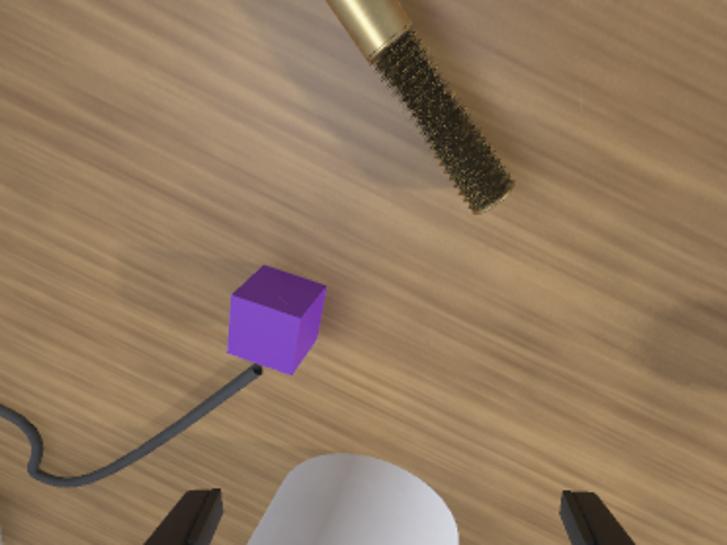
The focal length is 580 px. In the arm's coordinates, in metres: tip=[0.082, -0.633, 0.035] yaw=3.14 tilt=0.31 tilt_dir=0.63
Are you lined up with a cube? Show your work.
Cube: at (274, 319)
Where the gripper would land: (467, 284)
Error right in the picture ~ -0.062 m
Error up in the picture ~ -0.009 m
Picture right, in the arm's axes = (cos(yaw), sin(yaw)) = (cos(3.14), sin(3.14)) = (-1.000, 0.002)
Picture up, in the arm's axes = (-sin(yaw), cos(yaw)) = (-0.002, -1.000)
Move = error right * picture right + error up * picture up = -0.062 * (-1.000, 0.002) + (-0.009) * (-0.002, -1.000) = (0.062, 0.009) m
Goal = tip + move = (0.082, -0.633) + (0.062, 0.009) = (0.144, -0.624) m
Length of the move = sqrt(0.062**2 + 0.009**2) = 0.063 m
Lined up (within 0.02 m)? 0.063 >= 0.02, so no
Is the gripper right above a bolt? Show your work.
Bolt: at (413, 79)
Where the gripper would land: (467, 284)
Error right in the picture ~ -0.016 m
Error up in the picture ~ 0.068 m
Picture right, in the arm's axes = (cos(yaw), sin(yaw)) = (cos(3.14), sin(3.14)) = (-1.000, 0.002)
Picture up, in the arm's axes = (-sin(yaw), cos(yaw)) = (-0.002, -1.000)
Move = error right * picture right + error up * picture up = -0.016 * (-1.000, 0.002) + 0.068 * (-0.002, -1.000) = (0.016, -0.068) m
Goal = tip + move = (0.082, -0.633) + (0.016, -0.068) = (0.098, -0.701) m
Length of the move = sqrt(0.016**2 + (-0.068)**2) = 0.070 m
Lined up (within 0.02 m)? 0.070 >= 0.02, so no
